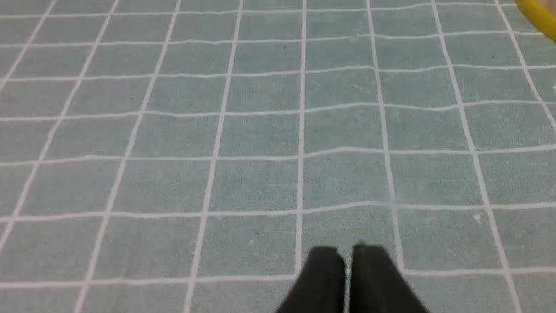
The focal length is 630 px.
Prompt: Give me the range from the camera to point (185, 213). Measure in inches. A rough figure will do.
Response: 12 in.

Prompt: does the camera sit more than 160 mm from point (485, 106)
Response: Yes.

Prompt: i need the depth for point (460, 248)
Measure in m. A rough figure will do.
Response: 0.29 m.

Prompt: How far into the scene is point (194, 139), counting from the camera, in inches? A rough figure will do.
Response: 14 in.

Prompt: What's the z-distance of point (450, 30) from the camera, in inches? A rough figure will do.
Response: 16 in.

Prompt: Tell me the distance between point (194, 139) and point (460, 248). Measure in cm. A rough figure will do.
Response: 15 cm.

